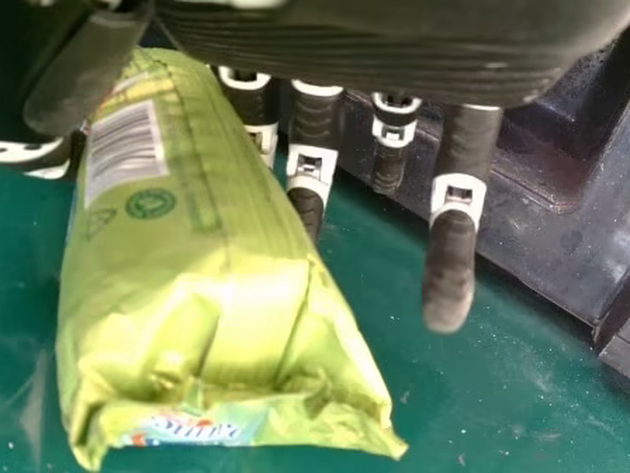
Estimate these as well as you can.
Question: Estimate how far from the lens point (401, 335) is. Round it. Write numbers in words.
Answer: seventeen centimetres

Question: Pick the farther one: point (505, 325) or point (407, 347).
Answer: point (505, 325)

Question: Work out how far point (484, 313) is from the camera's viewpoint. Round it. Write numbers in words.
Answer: twenty centimetres

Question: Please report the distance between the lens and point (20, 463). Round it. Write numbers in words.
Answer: eight centimetres

